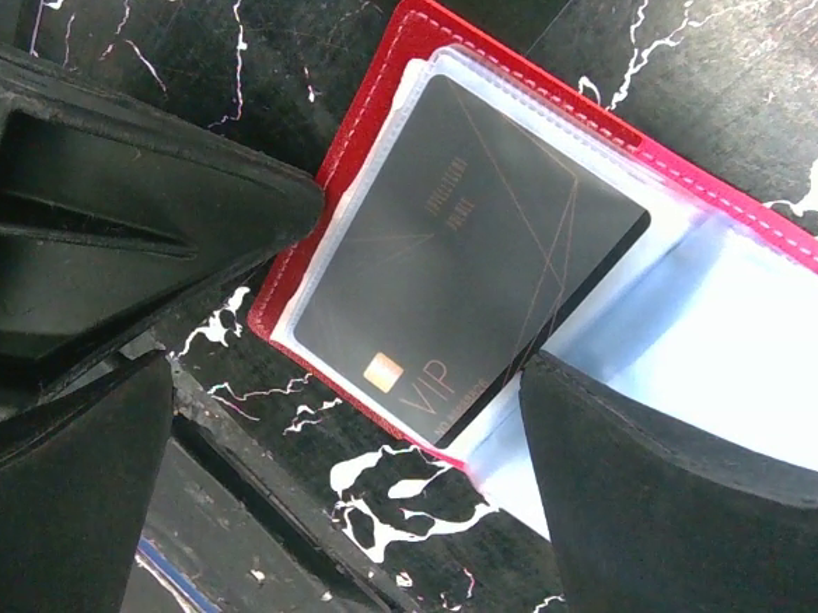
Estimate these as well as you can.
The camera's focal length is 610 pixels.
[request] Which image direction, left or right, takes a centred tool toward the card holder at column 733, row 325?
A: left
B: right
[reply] B
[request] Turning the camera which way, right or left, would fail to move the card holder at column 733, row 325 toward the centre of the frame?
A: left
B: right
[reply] A
